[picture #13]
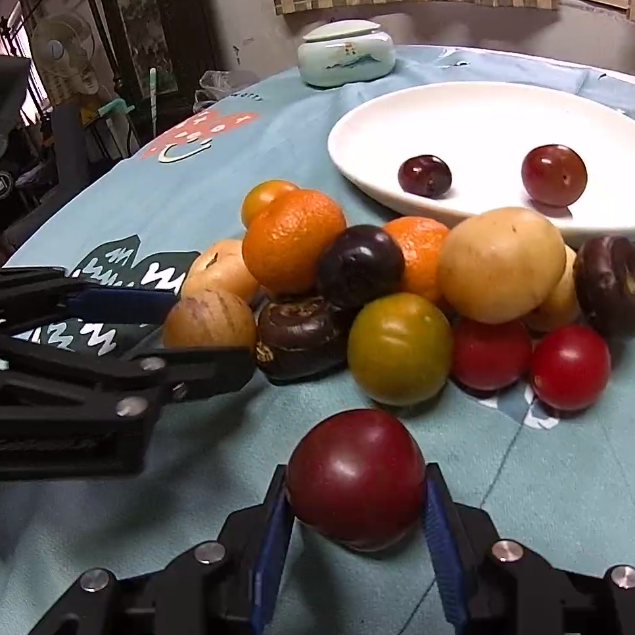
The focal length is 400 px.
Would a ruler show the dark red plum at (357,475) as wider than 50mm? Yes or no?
no
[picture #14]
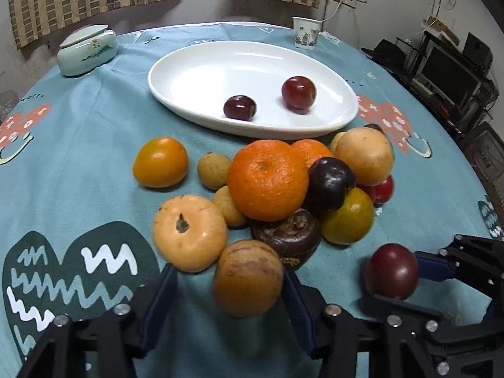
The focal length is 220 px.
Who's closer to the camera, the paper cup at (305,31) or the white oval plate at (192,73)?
the white oval plate
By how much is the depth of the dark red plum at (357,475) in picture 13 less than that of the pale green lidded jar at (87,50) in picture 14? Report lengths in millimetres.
165mm
